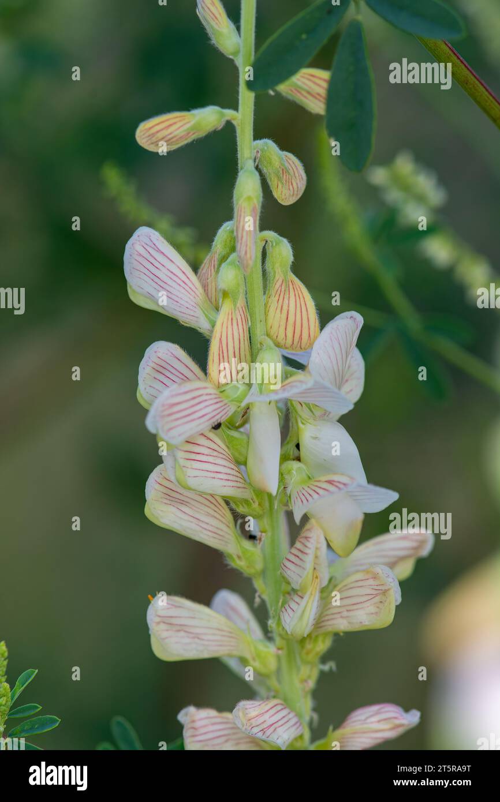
**Question:** Let me know the depth of the green leaflet @ (353, 98).
**Answer:** Estimated at 12.5 centimetres.

**Question:** Report the point-to-point distance between the flower bud @ (230, 327) and the green leaflet @ (353, 98).
**Answer:** 2.4 centimetres or so.

**Question:** Could you work out the distance between the striped petal @ (165, 281) and point (241, 539)?
**Answer:** Around 2.8 centimetres, point to point.

**Question:** If you measured straight from point (312, 342) to point (266, 62) with a ruler, what would you get?
**Answer:** Straight line: 2.7 centimetres.

**Question:** How far away from the viewer does the striped petal @ (165, 281) sit?
**Answer:** About 13.0 centimetres from the camera.

